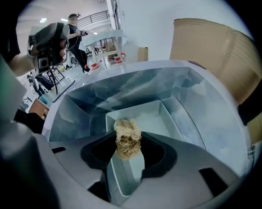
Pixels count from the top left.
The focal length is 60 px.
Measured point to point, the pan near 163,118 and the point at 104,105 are 17.3 cm apart.
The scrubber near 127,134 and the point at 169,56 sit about 50.3 cm from each other.
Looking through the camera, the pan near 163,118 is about 16.2 cm away.
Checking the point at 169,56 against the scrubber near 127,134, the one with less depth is the scrubber near 127,134.
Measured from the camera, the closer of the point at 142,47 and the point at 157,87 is the point at 157,87.
